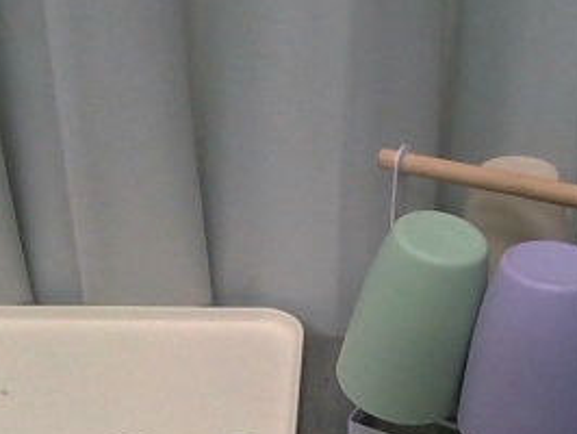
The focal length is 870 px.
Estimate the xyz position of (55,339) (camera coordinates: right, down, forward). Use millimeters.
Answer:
(-182, 96, 673)

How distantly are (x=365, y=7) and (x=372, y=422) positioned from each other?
266 mm

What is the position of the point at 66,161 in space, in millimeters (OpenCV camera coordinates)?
(-159, -38, 634)

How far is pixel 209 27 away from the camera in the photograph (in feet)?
2.018

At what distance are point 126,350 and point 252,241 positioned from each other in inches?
5.04

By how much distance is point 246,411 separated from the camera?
586mm

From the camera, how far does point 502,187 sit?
51.4 centimetres

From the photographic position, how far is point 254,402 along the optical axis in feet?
1.951

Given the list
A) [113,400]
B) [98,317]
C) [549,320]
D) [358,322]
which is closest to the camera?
[549,320]

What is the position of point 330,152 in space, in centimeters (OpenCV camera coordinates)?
(3.0, -4.4, 62.0)

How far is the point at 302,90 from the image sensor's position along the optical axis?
0.607 meters

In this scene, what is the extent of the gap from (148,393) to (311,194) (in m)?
0.186

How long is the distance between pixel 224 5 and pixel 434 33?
0.143 metres

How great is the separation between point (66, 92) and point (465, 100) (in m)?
0.282

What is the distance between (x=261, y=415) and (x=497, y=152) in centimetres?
25.6

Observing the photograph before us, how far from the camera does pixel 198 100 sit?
64.1 cm

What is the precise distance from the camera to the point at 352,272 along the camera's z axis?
0.657 metres

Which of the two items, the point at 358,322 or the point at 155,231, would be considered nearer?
the point at 358,322

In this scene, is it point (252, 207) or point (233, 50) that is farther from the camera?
point (252, 207)

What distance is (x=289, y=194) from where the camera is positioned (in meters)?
0.647

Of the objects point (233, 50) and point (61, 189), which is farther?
point (61, 189)

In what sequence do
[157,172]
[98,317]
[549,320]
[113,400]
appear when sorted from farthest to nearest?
[98,317]
[157,172]
[113,400]
[549,320]

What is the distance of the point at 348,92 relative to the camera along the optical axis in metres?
0.595
